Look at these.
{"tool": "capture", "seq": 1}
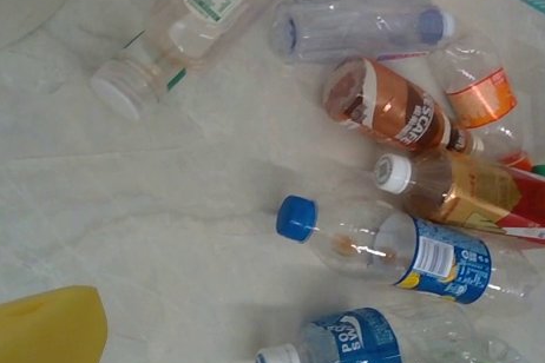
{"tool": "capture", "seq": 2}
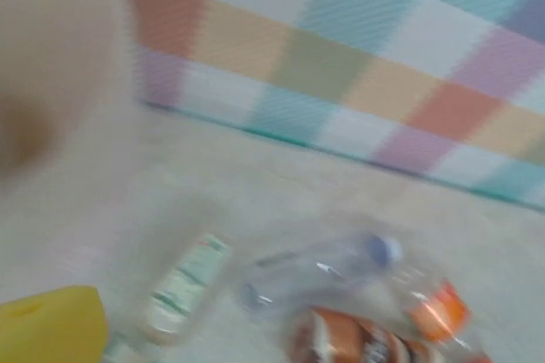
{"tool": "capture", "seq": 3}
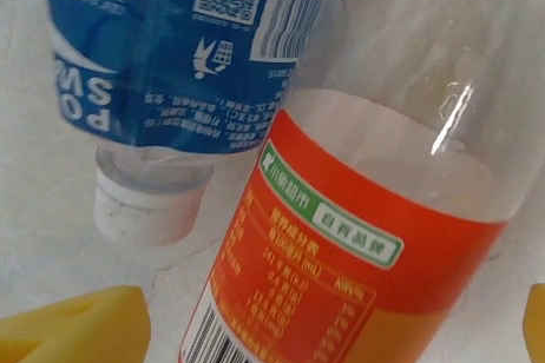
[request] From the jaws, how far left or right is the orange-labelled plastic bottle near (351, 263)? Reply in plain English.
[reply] The lateral offset of the orange-labelled plastic bottle near (351, 263) from the gripper fingertips is 3 millimeters right.
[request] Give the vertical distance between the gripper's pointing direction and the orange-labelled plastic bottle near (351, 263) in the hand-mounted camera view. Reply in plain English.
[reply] In the tool frame, the up-or-down offset from the tool line to the orange-labelled plastic bottle near (351, 263) is 13 millimeters up.
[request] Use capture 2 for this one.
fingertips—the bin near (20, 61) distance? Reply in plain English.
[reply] The distance separating the bin near (20, 61) from the fingertips is 303 millimeters.
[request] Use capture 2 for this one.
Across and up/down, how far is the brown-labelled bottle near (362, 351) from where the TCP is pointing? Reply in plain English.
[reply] You point straight at the brown-labelled bottle near (362, 351) after moving 28 millimeters right and 289 millimeters down.
